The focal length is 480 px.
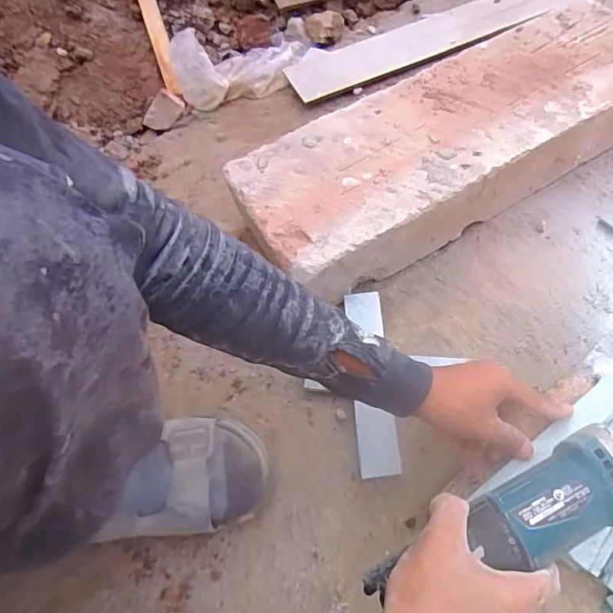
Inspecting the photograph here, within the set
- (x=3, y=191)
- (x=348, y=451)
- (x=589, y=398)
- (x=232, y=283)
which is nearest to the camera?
(x=3, y=191)

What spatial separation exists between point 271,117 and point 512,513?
2.281ft

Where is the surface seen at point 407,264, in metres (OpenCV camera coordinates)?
(0.132, -0.053, 0.590)

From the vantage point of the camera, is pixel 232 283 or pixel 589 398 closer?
pixel 232 283

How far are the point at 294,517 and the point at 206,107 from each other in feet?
2.13

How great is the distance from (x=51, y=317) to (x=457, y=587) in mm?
254

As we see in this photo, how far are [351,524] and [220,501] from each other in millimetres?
125

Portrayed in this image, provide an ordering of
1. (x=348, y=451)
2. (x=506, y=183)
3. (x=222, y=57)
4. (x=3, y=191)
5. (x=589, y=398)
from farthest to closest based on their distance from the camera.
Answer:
(x=222, y=57) → (x=506, y=183) → (x=348, y=451) → (x=589, y=398) → (x=3, y=191)

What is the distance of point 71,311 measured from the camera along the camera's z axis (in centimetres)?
16.7

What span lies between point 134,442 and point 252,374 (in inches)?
11.84

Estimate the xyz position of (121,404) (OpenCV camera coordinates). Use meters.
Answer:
(-0.078, 0.043, 0.233)

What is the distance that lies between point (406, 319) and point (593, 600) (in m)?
0.33

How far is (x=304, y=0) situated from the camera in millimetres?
888

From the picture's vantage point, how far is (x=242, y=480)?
48.0 cm

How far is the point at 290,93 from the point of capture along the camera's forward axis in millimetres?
816

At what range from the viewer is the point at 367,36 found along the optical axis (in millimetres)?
856

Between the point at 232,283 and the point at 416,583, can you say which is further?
the point at 232,283

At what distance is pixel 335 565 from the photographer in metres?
0.46

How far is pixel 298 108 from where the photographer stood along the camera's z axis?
79.7 centimetres

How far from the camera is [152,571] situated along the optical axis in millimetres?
494

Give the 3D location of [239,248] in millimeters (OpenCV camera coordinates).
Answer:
(-43, -43, 364)

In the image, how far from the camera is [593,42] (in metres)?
0.60

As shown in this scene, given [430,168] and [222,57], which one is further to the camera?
[222,57]
